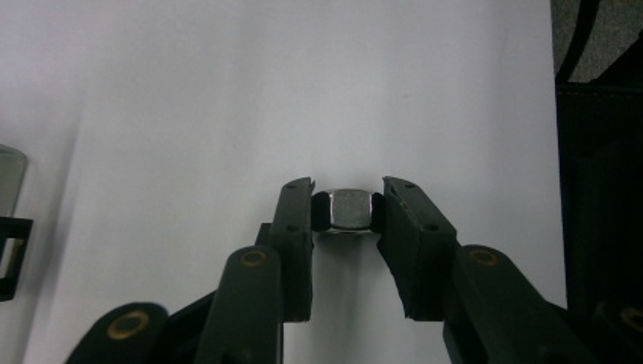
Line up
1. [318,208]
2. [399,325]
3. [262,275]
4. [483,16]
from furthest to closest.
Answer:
[483,16], [399,325], [318,208], [262,275]

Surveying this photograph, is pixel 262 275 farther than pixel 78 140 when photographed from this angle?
No

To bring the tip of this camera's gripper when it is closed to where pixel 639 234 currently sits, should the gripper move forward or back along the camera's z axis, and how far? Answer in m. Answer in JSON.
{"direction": "forward", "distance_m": 0.073}

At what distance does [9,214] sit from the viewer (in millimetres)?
113

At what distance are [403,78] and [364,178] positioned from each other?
0.042 meters

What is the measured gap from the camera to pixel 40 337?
11.1cm

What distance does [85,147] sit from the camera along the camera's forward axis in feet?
0.405

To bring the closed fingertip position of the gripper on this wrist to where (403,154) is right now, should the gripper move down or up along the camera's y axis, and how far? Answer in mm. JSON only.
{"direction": "up", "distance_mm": 18}

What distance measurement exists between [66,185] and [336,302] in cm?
10.7

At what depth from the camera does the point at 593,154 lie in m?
0.226

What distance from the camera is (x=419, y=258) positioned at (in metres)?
0.068

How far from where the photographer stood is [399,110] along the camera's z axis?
124mm

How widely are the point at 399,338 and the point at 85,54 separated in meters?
0.160

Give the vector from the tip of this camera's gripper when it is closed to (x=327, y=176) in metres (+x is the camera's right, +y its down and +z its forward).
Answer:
(-0.008, -0.010, 0.006)

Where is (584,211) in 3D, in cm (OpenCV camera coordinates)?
(16.3, 1.8, 20.1)

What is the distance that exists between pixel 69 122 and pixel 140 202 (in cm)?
4.5

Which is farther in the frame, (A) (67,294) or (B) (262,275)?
(A) (67,294)

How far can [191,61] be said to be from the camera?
12.9 centimetres

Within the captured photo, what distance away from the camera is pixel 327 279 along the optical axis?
0.112 metres

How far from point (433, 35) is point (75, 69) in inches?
5.64

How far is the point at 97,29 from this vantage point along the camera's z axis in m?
0.134

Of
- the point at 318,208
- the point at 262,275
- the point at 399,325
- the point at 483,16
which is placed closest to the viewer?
the point at 262,275

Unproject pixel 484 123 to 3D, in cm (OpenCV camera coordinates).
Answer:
(6.1, -2.2, 12.2)

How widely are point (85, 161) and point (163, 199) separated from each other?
1.35 inches

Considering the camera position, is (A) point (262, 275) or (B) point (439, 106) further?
(B) point (439, 106)

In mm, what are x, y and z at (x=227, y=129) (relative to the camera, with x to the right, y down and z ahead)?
(-35, -20, 123)

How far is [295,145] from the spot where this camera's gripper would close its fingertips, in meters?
0.030
